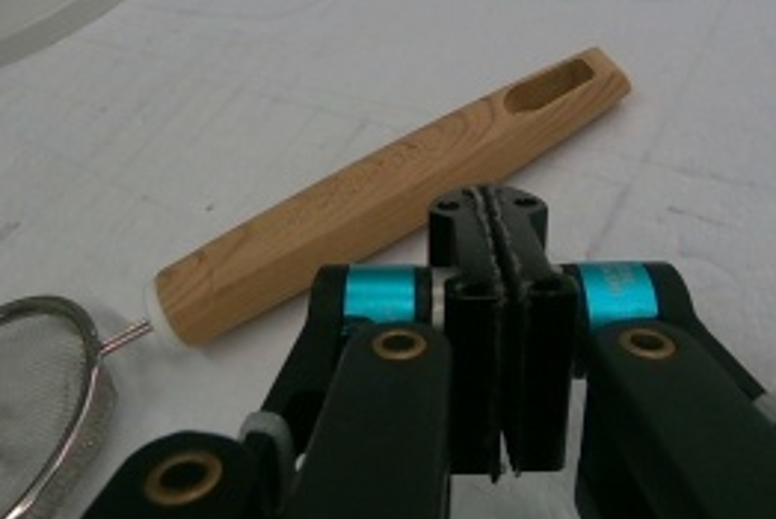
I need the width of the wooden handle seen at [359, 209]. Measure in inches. approximately 0.8 in
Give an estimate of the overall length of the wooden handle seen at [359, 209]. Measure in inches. approximately 4.7 in
